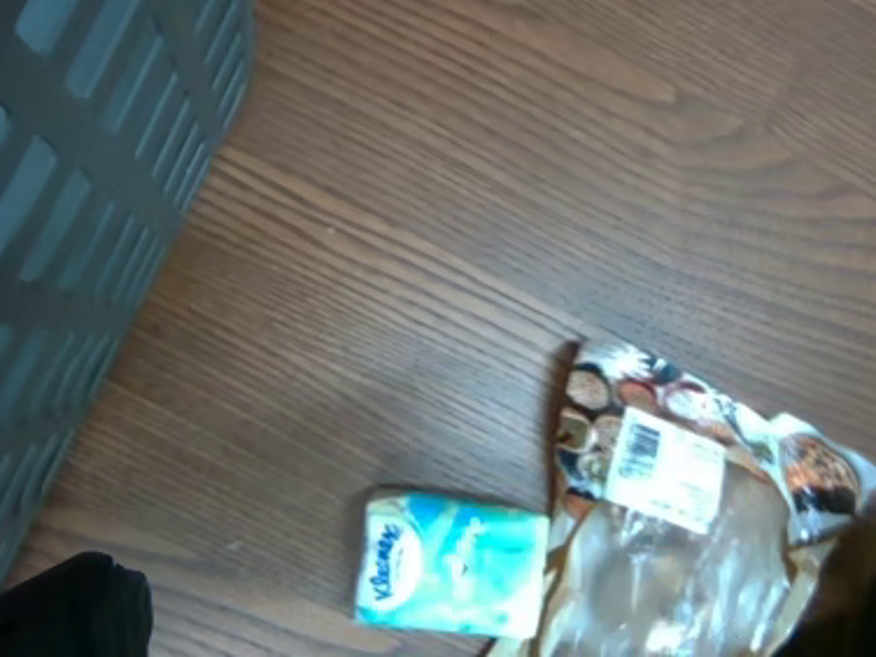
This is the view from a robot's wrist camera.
Question: Would the gripper have to move left or right to meet the grey basket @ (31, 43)?
Answer: Left

Question: sideways move needed to align with the teal tissue pack?
Answer: Left by 1.5 cm

Question: Forward distance along the gripper's axis, fingertips to the teal tissue pack?
Answer: Around 16.7 cm

Question: How far is the grey basket from the tool's pointing line, up or down, in the wrist camera image?
Answer: Up by 6.0 cm

Question: How far away does the grey basket sit from the point where this was shot?
Answer: Around 12.9 cm

